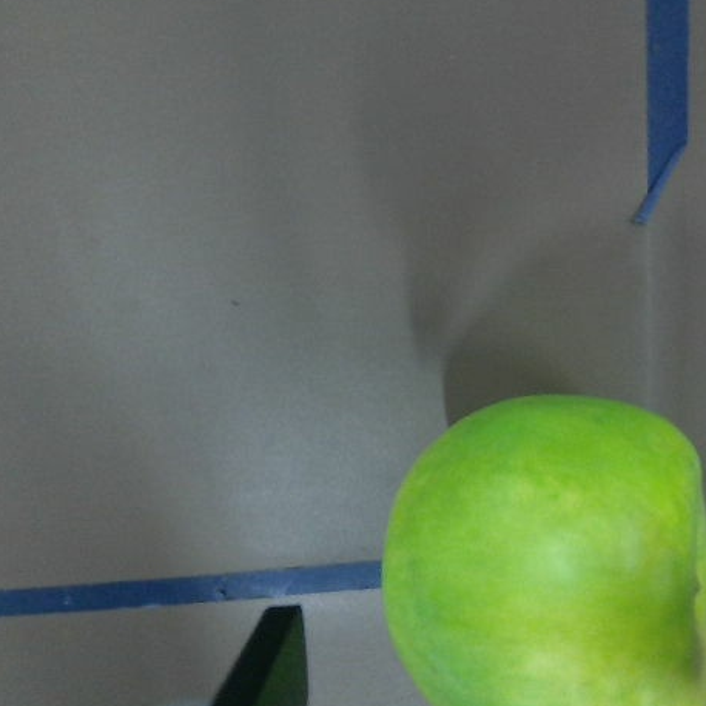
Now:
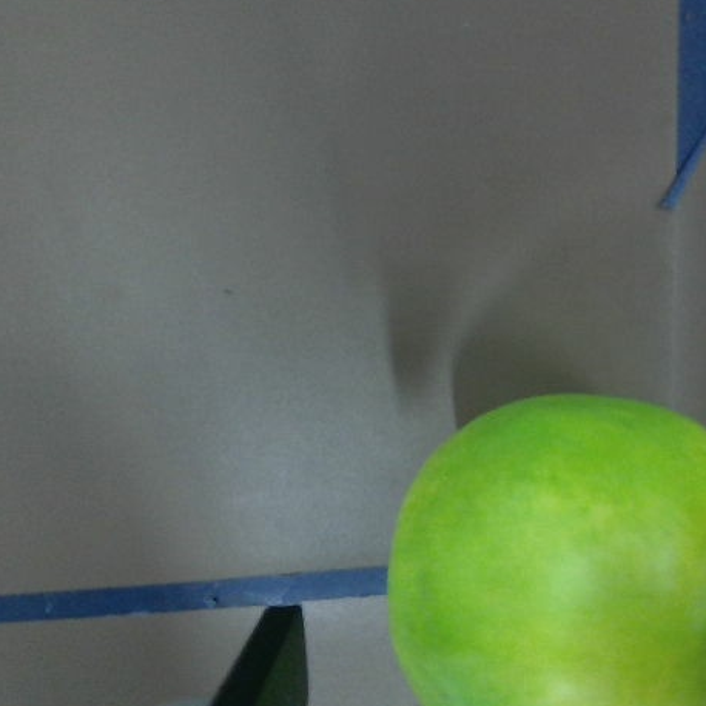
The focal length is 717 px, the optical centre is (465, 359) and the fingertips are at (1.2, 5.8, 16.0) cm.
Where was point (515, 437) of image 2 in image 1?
[495, 432]
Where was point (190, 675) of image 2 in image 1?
[197, 669]
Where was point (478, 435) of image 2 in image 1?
[463, 432]
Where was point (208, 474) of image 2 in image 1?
[217, 473]
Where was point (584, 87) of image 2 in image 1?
[562, 110]
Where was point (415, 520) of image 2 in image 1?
[405, 510]
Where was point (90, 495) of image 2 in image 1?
[104, 494]
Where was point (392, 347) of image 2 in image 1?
[386, 354]
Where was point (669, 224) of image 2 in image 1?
[642, 239]
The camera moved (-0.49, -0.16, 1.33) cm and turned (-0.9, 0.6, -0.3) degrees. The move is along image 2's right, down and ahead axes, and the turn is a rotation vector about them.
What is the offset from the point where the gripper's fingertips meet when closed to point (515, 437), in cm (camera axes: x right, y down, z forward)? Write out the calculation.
In image 1: (495, 432)
Lens distortion: small
Without the rotation = (495, 432) rotated by (0.9, -0.6, 0.3) degrees = (487, 421)
Shift in x = 487 - 515 = -28 px
Pixels from centre = 487 - 465 = 22 px
Depth = (focal length · move right - pixels from centre · move ahead) / shift = (717 · (-0.49) - 22 · 1.33) / (-28) = (-351.33 - 29.26) / (-28) = -380.59 / (-28) = 13.6 cm
Right of the camera = (x - centre x) · depth / focal length = (515 - 465) · 13.6 / 717 = 0.9 cm
Down from the camera = (y - centre y) · depth / focal length = (437 - 359) · 13.6 / 717 = 1.5 cm
From the fingertips = (right, down, depth) - fingertips = (0.9, 1.5, 13.6) - (1.2, 5.8, 16.0) = (-0.3, -4.3, -2.4) cm
Is that point where the fingertips would close? no
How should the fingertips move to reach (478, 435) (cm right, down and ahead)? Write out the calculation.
In image 1: (463, 432)
Lens distortion: small
Without the rotation = (463, 432) rotated by (0.9, -0.6, 0.3) degrees = (455, 421)
Shift in x = 455 - 478 = -23 px
Pixels from centre = 455 - 465 = -10 px
Depth = (focal length · move right - pixels from centre · move ahead) / shift = (717 · (-0.49) - (-10) · 1.33) / (-23) = (-351.33 - (-13.3)) / (-23) = -338.03 / (-23) = 14.7 cm
Right of the camera = (x - centre x) · depth / focal length = (478 - 465) · 14.7 / 717 = 0.3 cm
Down from the camera = (y - centre y) · depth / focal length = (435 - 359) · 14.7 / 717 = 1.6 cm
From the fingertips = (right, down, depth) - fingertips = (0.3, 1.6, 14.7) - (1.2, 5.8, 16.0) = (-0.9, -4.2, -1.3) cm
Is that point where the fingertips would close? no
